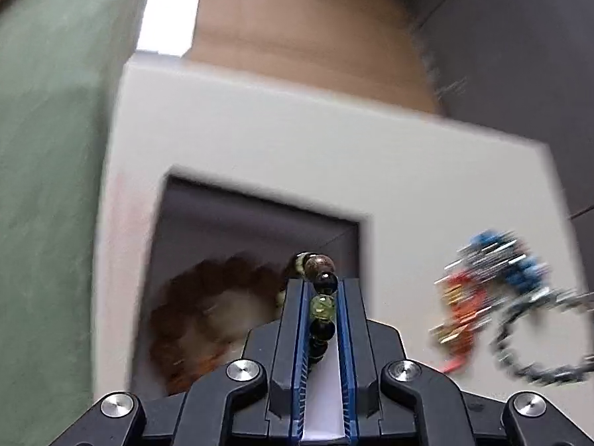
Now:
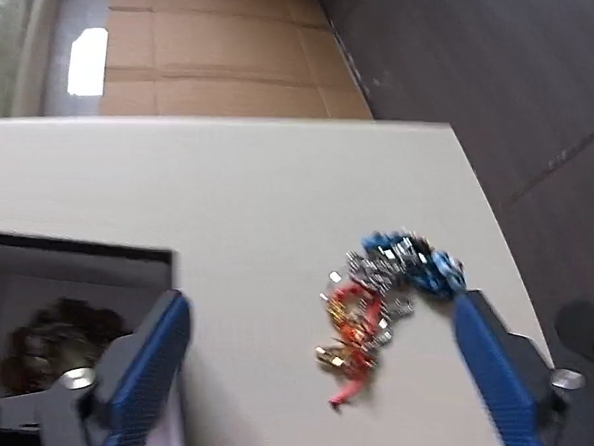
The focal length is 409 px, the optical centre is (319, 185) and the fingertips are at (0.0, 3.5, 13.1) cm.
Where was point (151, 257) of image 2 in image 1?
[318, 221]
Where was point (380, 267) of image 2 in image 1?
[487, 263]
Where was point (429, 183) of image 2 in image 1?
[525, 195]
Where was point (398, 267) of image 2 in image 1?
[499, 265]
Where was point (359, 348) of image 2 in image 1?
[466, 330]
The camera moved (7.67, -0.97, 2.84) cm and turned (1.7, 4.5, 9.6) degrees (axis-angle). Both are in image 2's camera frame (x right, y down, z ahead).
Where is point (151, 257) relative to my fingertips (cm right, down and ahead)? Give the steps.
Match in image 1: (318, 221)
Lens distortion: too large to triangulate
Depth by eye ≈ 17.8 cm
Right of the camera ≈ -7.9 cm
Down from the camera ≈ 3.4 cm
From the fingertips = (right, down, depth) − fingertips = (-7.9, 3.4, 17.8) − (0.0, 3.5, 13.1) = (-7.9, -0.1, 4.7) cm
Is that point where the fingertips would close? no
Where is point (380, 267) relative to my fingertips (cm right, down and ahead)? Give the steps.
Match in image 1: (487, 263)
Lens distortion: too large to triangulate
Depth by eye ≈ 28.9 cm
Right of the camera ≈ 4.4 cm
Down from the camera ≈ 6.0 cm
From the fingertips = (right, down, depth) − fingertips = (4.4, 6.0, 28.9) − (0.0, 3.5, 13.1) = (4.4, 2.5, 15.8) cm
Is that point where the fingertips would close? no
